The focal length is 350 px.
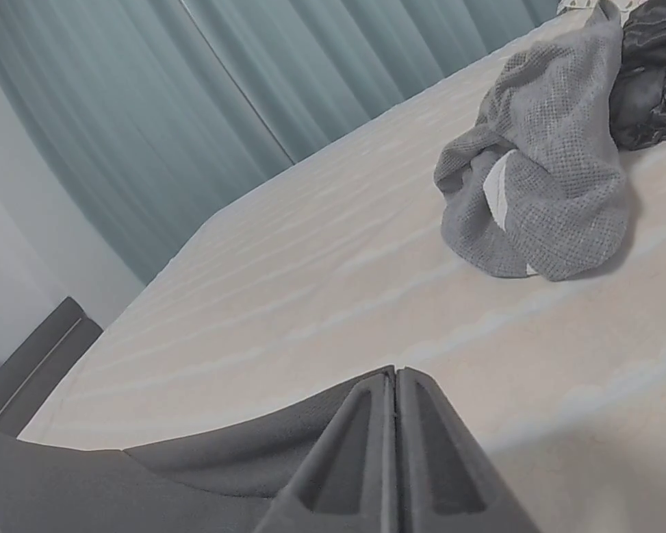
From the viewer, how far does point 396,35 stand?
118.4 centimetres

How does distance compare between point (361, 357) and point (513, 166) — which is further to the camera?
point (361, 357)

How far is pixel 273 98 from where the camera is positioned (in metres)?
1.48

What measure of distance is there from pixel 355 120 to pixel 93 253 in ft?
6.54

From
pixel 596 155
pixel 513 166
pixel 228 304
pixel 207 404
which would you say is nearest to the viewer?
pixel 596 155

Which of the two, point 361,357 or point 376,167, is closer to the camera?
point 361,357

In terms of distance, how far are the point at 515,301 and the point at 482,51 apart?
132.6cm

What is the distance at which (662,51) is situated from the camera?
0.585 ft

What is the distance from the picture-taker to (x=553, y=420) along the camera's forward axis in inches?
5.93

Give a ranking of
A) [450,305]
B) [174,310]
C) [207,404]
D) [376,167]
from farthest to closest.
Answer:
[174,310], [376,167], [207,404], [450,305]

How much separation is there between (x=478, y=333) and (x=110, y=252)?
2.68m

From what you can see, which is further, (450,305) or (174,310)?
(174,310)

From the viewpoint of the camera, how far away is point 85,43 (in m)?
1.46

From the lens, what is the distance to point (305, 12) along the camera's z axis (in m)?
1.22

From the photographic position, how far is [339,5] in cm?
117.0

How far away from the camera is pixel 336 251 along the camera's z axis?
1.536 ft

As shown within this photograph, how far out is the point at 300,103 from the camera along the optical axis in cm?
145.7

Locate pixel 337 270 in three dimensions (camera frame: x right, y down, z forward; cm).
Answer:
(0.5, 0.5, 42.4)

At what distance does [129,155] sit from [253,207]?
1.25 meters

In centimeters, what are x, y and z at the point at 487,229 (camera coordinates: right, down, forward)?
(12.3, -2.7, 26.5)

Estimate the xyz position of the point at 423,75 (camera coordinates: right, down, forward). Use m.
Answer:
(0.352, -0.754, 1.246)

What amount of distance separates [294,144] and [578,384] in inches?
62.23

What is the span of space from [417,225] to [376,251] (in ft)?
0.18
